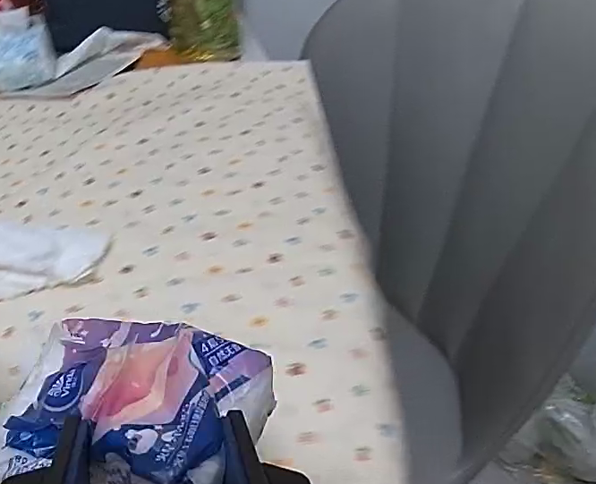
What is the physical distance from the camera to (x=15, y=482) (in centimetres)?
8.1

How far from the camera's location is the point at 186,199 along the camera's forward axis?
15.21 inches

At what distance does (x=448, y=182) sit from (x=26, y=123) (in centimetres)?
47.6

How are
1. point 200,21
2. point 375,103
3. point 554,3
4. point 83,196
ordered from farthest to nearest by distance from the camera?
point 375,103, point 200,21, point 554,3, point 83,196

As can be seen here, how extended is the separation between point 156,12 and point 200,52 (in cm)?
9.9

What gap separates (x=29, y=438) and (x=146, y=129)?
395mm

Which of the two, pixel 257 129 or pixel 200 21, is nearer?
pixel 257 129

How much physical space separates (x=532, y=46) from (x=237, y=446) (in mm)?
571

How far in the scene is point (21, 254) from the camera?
29.3 centimetres

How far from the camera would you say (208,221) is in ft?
1.19

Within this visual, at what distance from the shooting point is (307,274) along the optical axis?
0.33m

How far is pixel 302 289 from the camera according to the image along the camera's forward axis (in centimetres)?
31.4

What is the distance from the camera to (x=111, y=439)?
0.372 feet

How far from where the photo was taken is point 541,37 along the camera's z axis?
20.70 inches

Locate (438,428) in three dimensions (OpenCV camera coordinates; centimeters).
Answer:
(16.7, 20.2, 58.7)

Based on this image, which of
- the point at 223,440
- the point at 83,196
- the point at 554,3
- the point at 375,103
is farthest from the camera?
the point at 375,103

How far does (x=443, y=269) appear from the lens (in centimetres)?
67.5

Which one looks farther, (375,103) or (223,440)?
(375,103)

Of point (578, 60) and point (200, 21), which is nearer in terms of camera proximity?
point (578, 60)

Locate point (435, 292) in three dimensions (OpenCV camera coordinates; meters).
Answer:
(0.178, 0.061, 0.689)

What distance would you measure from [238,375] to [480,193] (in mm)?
530

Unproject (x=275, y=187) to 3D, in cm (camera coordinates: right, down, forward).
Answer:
(-1.6, -4.0, 40.4)

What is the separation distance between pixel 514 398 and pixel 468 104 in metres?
0.32
